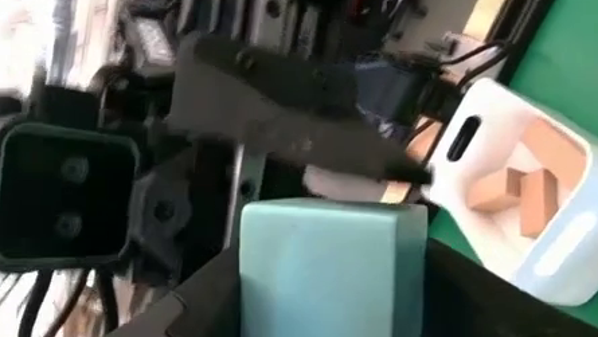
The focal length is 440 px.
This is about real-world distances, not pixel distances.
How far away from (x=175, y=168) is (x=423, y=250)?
92mm

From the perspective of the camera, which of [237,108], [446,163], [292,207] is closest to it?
[292,207]

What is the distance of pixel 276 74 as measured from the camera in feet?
0.421

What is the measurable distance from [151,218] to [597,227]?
30.4cm

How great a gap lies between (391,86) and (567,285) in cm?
28.7

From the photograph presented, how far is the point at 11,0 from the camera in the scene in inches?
125.47

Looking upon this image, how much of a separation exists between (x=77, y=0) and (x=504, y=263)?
426.2cm

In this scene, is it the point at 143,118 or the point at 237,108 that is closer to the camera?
the point at 237,108

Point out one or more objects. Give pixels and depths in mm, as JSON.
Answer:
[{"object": "mint block", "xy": [319, 289], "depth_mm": 79}]

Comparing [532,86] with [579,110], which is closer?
[579,110]

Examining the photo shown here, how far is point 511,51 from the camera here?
523 mm

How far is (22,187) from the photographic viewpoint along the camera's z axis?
5.04 inches

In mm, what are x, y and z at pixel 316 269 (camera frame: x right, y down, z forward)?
(3, 19, 79)

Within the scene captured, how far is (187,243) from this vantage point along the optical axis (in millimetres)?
153

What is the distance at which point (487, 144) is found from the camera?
1.548ft

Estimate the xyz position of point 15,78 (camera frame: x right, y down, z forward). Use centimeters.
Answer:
(-230.7, -73.2, 342.7)

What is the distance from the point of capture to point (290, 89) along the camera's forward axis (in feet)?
0.416

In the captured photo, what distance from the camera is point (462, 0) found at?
2.585 meters
